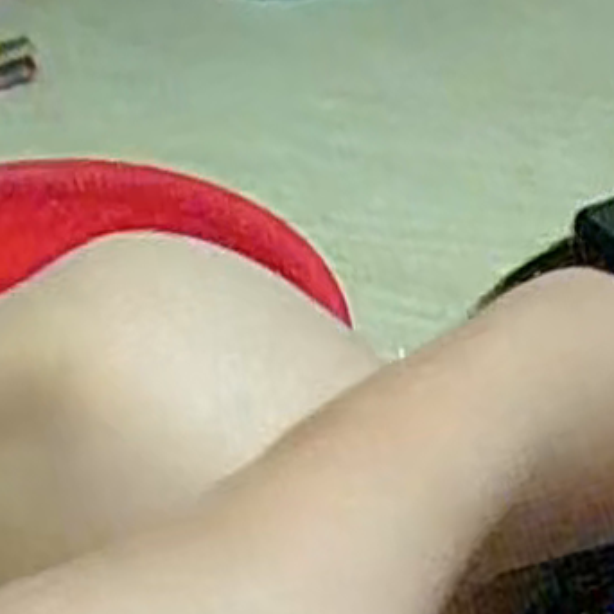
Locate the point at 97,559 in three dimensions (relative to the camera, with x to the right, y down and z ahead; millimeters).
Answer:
(-53, 65, 367)

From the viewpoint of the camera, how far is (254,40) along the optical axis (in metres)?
1.282

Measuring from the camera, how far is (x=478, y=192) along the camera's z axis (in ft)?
3.921

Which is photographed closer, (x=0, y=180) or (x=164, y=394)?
(x=164, y=394)

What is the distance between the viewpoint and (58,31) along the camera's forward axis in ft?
4.225

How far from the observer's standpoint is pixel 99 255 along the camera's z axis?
13.55 inches

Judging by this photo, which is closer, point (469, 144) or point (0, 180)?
point (0, 180)

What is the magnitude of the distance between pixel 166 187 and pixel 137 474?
60.3 cm

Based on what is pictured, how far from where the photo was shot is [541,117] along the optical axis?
4.323 feet

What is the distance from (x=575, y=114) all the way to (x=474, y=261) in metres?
0.250

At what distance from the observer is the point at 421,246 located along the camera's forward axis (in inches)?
43.04

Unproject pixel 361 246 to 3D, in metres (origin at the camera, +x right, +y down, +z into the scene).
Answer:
(0.041, -0.045, 1.068)

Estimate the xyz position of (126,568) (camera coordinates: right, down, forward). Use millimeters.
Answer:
(-46, 67, 369)

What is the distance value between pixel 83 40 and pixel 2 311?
978 millimetres

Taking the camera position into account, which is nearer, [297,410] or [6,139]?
[297,410]

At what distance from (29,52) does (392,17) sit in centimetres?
36.3

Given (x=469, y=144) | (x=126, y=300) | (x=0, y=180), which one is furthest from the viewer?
(x=469, y=144)

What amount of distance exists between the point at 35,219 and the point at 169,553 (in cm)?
61.4

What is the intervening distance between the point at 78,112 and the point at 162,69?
0.085 m

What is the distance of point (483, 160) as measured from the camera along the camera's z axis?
4.077 ft

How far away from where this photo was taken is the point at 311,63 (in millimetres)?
1266

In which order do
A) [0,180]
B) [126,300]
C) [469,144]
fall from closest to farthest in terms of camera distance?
[126,300]
[0,180]
[469,144]

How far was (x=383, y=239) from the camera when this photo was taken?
1076 millimetres
